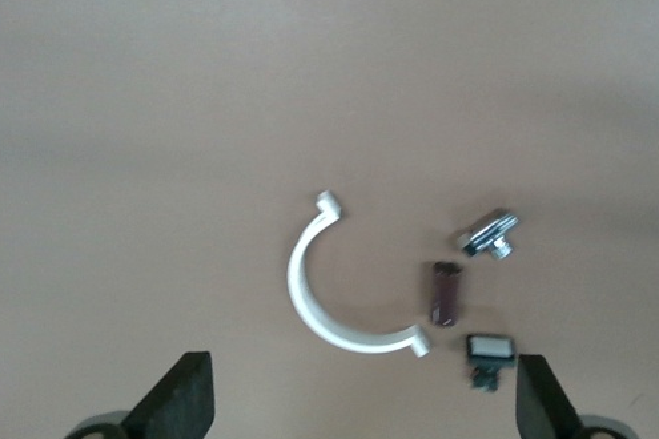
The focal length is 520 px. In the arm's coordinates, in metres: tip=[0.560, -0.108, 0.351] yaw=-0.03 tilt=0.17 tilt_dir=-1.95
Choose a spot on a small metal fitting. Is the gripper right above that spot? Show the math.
Small metal fitting: at (486, 236)
Spot straight below the gripper: (407, 163)
Gap right in the picture ≈ 0.077 m
Gap up in the picture ≈ -0.069 m
Picture right, in the arm's axes = (cos(yaw), sin(yaw)) = (cos(-0.03), sin(-0.03)) = (1.000, -0.030)
Picture up, in the arm's axes = (-sin(yaw), cos(yaw)) = (0.030, 1.000)
Move = gap right * picture right + gap up * picture up = 0.077 * (1.000, -0.030) + (-0.069) * (0.030, 1.000) = (0.075, -0.071) m
New position = tip + move = (0.560, -0.108) + (0.075, -0.071) = (0.635, -0.179) m
Length of the move = sqrt(0.075^2 + (-0.071)^2) = 0.103 m
Lined up (within 0.02 m)? 0.103 >= 0.02, so no
